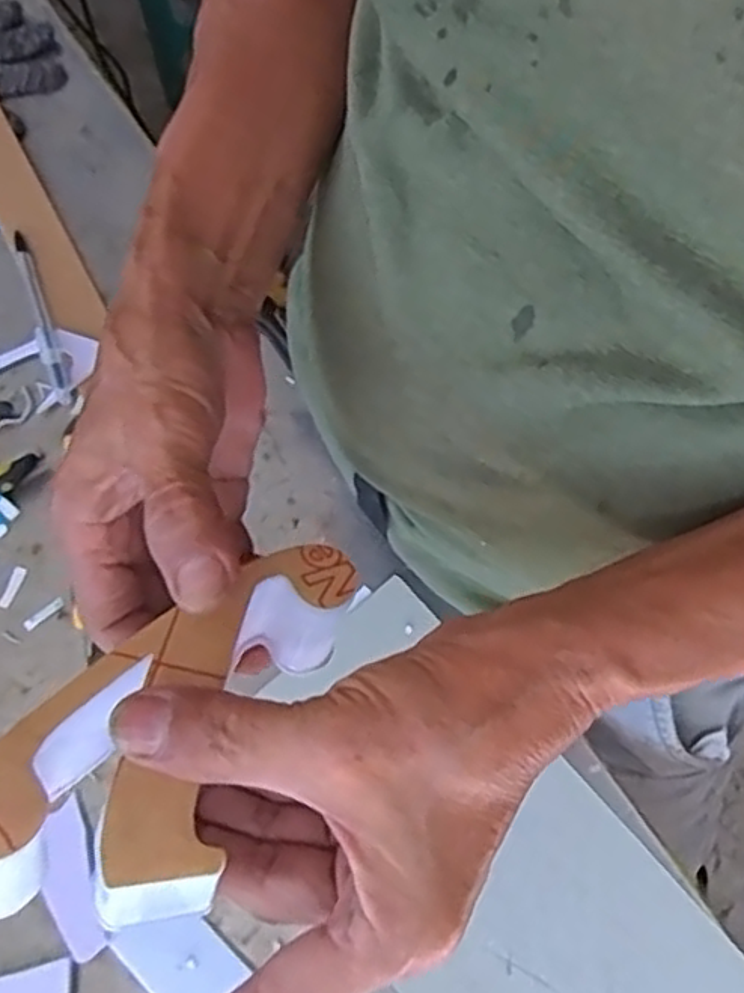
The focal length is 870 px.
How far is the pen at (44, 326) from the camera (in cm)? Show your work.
Edge pixels: (15, 231), (68, 400)
True size parallel to the image plane ≈ 12.0 cm
Apparent size = √((68 - 15)² + (400 - 231)²) = 177 px
Distance = focal length × true size / apparent size = 870 × 12.0 / 177 = 59.0 cm
